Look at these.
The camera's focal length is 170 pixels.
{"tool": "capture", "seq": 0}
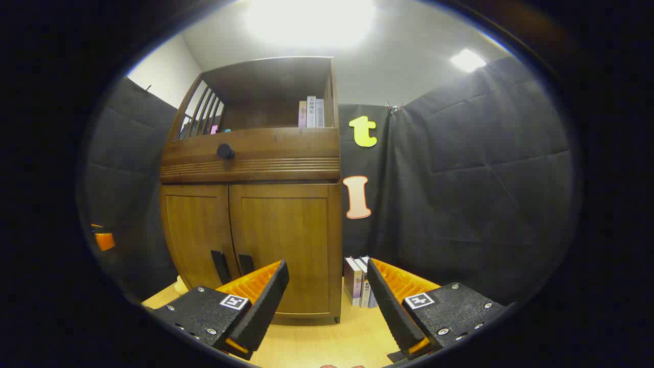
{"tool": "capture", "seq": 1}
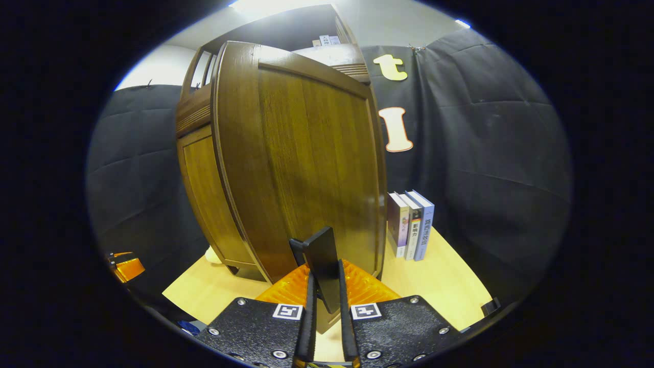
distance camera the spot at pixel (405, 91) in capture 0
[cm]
108.9 centimetres.
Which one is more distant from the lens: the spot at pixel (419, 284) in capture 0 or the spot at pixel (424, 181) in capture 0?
The spot at pixel (424, 181) in capture 0.
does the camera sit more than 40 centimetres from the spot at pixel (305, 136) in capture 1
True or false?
False.
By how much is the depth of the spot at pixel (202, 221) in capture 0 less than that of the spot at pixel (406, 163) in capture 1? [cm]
53.2 centimetres.
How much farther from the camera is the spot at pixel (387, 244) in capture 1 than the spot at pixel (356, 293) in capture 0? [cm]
10.0 centimetres.
